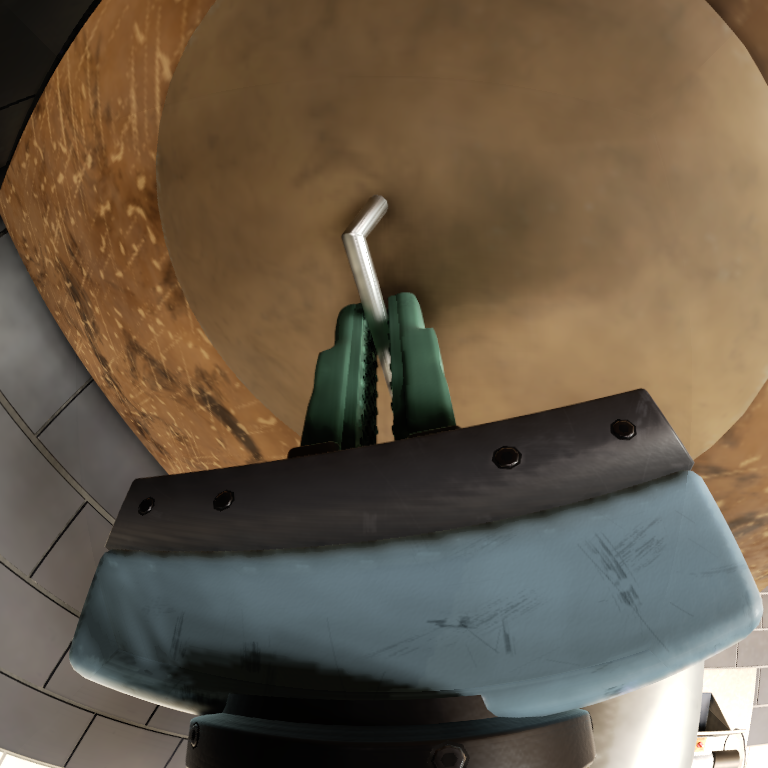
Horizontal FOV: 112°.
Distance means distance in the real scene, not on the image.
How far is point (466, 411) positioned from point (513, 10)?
0.533ft

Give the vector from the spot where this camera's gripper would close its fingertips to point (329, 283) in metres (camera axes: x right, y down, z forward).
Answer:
(-0.023, -0.019, 0.013)

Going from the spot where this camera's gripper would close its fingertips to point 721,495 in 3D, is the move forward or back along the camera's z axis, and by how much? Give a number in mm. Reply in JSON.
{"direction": "forward", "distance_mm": 32}

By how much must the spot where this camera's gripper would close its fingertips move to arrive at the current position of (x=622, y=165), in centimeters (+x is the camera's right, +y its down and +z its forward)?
(7.1, -4.0, -6.3)

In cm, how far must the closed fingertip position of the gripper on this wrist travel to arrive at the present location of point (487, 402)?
6.1

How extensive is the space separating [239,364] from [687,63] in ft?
0.905

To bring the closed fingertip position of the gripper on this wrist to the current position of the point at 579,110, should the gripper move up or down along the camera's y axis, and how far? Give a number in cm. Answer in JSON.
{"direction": "up", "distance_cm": 5.3}

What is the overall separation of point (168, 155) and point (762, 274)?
0.265 meters

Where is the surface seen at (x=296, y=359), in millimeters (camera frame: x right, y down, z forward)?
(-47, -13, 209)

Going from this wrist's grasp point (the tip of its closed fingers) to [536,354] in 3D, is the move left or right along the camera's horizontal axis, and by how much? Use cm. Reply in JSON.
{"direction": "right", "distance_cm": 6.0}

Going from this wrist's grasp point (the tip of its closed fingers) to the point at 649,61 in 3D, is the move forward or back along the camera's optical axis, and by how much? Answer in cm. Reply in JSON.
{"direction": "back", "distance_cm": 8.5}

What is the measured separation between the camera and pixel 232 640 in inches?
1.72

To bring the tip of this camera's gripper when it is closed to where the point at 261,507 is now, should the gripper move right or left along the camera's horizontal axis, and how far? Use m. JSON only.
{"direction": "left", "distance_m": 0.020}

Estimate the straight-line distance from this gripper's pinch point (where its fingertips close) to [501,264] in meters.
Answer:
0.050

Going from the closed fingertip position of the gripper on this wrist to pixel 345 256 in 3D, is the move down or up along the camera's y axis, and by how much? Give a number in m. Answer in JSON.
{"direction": "up", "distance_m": 0.026}

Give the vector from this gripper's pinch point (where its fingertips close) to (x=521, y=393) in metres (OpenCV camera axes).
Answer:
(0.059, 0.029, 0.010)

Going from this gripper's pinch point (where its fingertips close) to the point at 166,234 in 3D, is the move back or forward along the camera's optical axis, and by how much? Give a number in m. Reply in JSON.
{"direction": "forward", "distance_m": 0.049}

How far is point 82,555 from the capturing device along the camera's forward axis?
51.3 centimetres

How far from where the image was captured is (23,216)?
0.318 meters

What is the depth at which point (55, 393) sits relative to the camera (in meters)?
0.486
